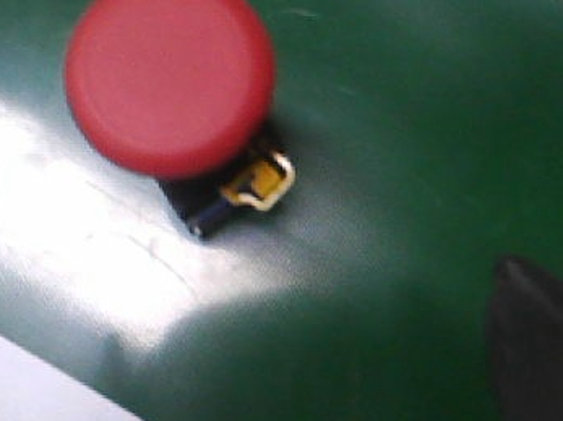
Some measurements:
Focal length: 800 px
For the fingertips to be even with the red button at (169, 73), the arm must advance 4.0cm.
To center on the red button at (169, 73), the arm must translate left.
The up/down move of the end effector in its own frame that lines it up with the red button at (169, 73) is 2.6cm up.
